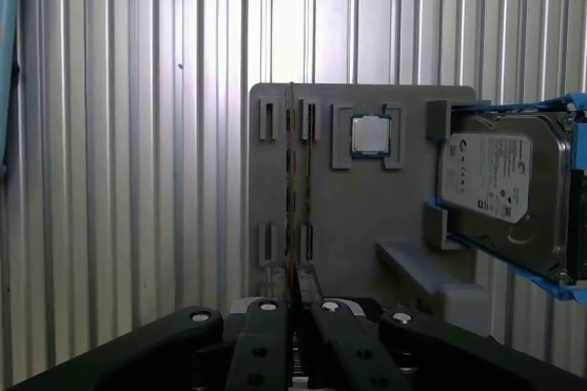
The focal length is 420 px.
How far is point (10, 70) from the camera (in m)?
0.336
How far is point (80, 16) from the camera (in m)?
0.368
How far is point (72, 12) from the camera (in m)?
0.367
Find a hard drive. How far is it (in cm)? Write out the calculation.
Pixel: (502, 186)
Edges: (513, 264), (519, 111)
Size in pixels = √((519 - 513)² + (264 - 111)²) = 153 px
Physical size ≈ 10.2 cm
Depth = focal length · physical size / size in pixels = 420 · 10.2 / 153 = 28.0 cm
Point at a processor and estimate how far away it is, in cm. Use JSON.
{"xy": [370, 137], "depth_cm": 36.3}
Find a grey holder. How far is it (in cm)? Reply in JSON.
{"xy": [365, 207], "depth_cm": 37.9}
